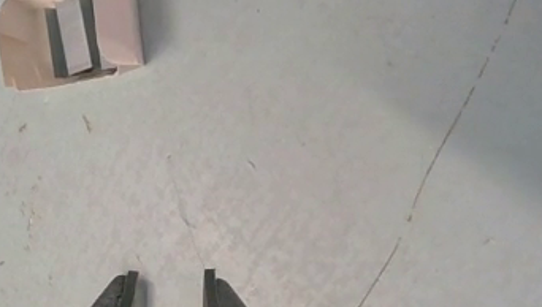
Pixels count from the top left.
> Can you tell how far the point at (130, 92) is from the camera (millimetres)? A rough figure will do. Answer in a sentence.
It's about 238 millimetres away.
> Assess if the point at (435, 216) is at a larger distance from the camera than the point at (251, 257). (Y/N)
N
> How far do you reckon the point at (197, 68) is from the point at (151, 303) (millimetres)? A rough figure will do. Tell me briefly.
Close to 86 millimetres.
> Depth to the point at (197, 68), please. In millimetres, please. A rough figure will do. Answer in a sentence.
It's roughly 223 millimetres from the lens.
